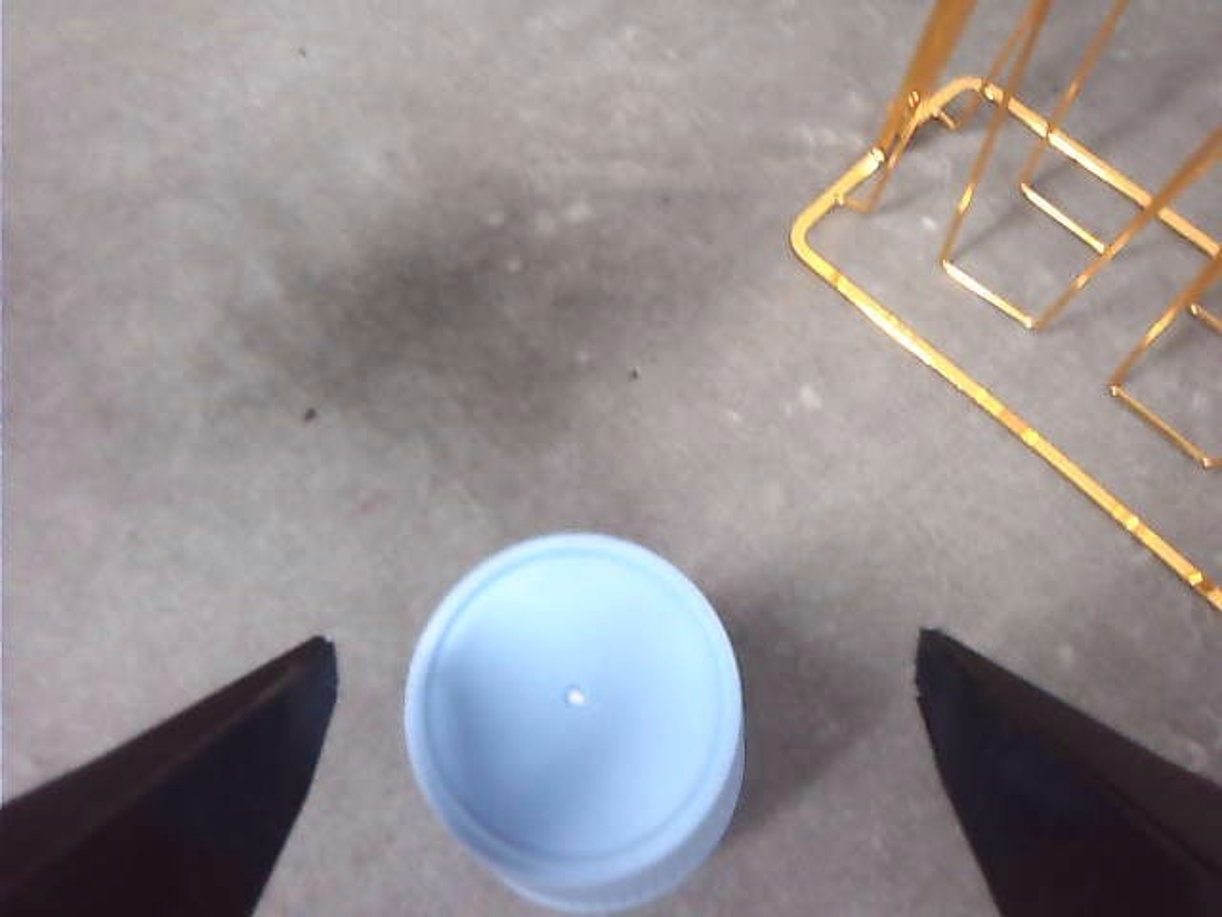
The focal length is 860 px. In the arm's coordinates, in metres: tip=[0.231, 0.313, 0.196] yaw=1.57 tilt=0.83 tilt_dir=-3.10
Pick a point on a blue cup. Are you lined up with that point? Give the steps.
Blue cup: pixel (575, 705)
Going straight down, the gripper lands at: (640, 730)
Offset right in the picture: about -0.013 m
Offset up in the picture: about 0.005 m
Picture right, in the arm's axes = (cos(yaw), sin(yaw)) = (cos(1.57), sin(1.57)) = (0.001, 1.000)
Picture up, in the arm's axes = (-sin(yaw), cos(yaw)) = (-1.000, 0.001)
Move = offset right * picture right + offset up * picture up = -0.013 * (0.001, 1.000) + 0.005 * (-1.000, 0.001) = (-0.005, -0.013) m
Goal = tip + move = (0.231, 0.313) + (-0.005, -0.013) = (0.226, 0.300) m
Length of the move = sqrt((-0.005)^2 + (-0.013)^2) = 0.014 m
Lined up (within 0.02 m)? 0.014 < 0.02, so yes
